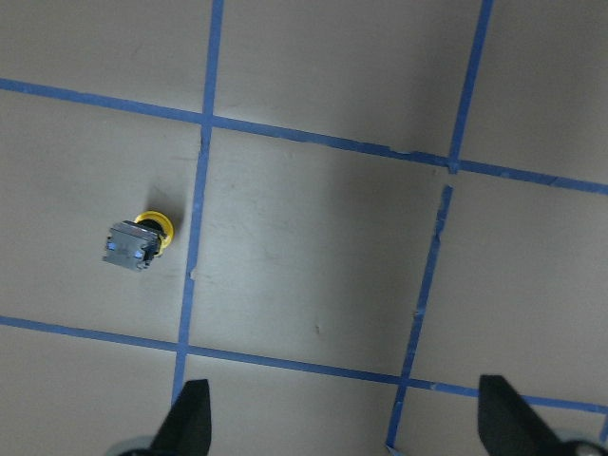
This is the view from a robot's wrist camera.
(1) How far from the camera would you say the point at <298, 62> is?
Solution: 16.1 in
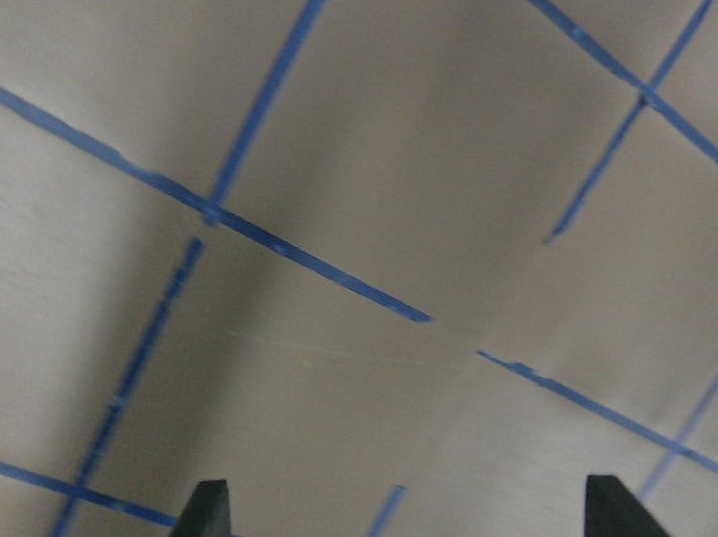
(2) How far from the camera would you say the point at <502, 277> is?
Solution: 18.7 in
